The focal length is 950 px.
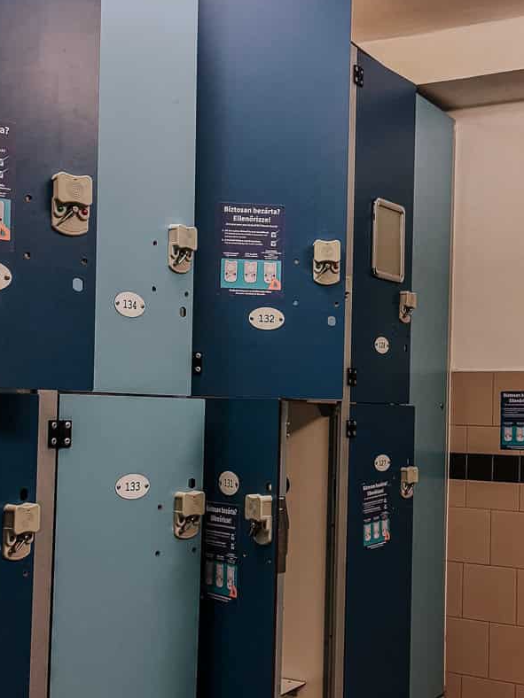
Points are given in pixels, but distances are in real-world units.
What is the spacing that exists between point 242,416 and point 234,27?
42.4 inches

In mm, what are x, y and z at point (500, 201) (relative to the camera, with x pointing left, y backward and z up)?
(-1028, -4060, 634)

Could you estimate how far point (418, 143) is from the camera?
382 centimetres

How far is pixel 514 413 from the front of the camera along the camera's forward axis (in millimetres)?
3959

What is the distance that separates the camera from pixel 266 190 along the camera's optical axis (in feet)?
8.75

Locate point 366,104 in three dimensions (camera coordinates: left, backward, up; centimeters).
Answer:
(-38, -342, 87)

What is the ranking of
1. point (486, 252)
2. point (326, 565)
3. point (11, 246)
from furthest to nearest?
point (486, 252) > point (326, 565) > point (11, 246)

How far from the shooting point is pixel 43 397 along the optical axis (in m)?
2.09

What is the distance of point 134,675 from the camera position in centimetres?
227

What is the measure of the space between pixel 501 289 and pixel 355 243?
1005 millimetres

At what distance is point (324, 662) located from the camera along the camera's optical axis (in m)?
3.21

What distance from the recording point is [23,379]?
193 centimetres

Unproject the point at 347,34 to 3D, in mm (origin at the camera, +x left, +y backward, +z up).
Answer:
(-242, -2703, 881)

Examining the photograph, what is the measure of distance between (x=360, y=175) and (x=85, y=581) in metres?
1.82

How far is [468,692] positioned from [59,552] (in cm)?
251

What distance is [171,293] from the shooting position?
8.00 feet

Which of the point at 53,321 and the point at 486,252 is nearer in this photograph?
the point at 53,321

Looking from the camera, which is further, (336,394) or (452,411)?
(452,411)

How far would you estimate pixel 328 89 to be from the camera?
268 cm

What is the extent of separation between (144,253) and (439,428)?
2.06m

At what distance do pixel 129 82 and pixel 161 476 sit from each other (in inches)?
37.2

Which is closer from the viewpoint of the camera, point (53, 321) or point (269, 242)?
point (53, 321)

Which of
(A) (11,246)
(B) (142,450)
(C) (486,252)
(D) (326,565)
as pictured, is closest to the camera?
(A) (11,246)
